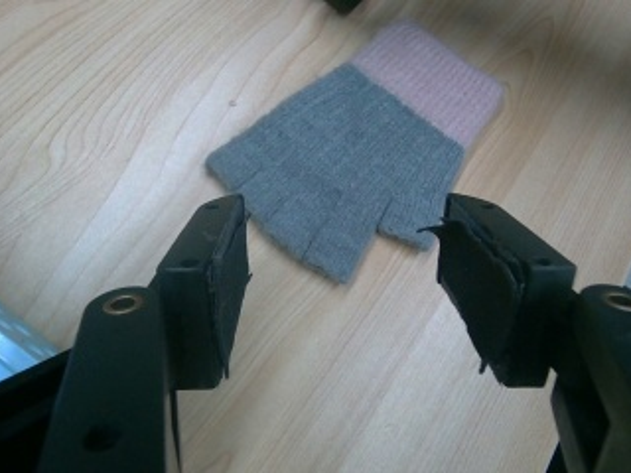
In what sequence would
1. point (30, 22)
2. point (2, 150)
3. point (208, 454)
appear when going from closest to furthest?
1. point (208, 454)
2. point (2, 150)
3. point (30, 22)

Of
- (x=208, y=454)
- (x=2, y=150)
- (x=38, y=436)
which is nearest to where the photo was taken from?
(x=38, y=436)

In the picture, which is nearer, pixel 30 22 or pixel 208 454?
pixel 208 454

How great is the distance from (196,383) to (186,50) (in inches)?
8.33

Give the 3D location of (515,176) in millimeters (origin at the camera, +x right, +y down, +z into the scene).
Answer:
(117, -35, 249)

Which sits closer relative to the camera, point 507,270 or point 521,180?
point 507,270

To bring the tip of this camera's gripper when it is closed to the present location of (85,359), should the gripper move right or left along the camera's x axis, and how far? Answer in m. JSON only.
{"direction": "left", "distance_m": 0.043}

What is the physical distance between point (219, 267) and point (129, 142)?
0.531 feet

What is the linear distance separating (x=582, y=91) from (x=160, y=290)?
306 millimetres

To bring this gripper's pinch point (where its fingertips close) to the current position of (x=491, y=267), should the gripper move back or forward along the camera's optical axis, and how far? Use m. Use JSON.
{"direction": "back", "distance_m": 0.027}

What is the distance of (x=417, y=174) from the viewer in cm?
23.8

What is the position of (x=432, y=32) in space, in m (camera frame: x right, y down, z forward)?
(0.076, -0.132, 0.275)

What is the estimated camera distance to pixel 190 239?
89 mm

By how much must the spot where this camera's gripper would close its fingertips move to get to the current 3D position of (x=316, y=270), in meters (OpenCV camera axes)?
(-0.009, 0.015, 0.100)

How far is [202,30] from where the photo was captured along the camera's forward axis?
246 millimetres

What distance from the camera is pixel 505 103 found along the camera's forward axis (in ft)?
0.87

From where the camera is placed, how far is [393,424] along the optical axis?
19.5cm

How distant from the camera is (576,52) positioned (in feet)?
0.95

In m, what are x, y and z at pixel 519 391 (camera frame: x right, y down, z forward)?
(0.101, 0.076, 0.210)

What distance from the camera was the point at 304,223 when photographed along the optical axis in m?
0.22

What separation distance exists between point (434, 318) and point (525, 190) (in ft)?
0.32

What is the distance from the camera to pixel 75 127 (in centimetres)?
21.4

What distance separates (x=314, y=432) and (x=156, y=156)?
0.500 feet

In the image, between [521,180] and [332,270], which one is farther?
[521,180]

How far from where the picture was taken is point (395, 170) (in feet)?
0.77

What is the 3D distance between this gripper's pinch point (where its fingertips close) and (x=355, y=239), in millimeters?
105

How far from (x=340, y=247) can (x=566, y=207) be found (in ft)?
0.46
